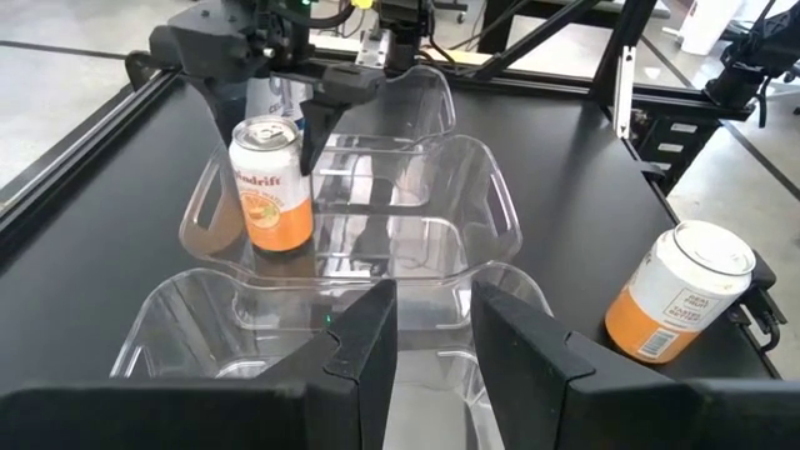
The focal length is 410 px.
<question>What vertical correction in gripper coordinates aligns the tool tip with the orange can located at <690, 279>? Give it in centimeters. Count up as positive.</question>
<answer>-7.6</answer>
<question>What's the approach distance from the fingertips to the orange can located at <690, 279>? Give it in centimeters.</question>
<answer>16.1</answer>
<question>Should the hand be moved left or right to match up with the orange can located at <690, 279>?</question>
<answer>right</answer>
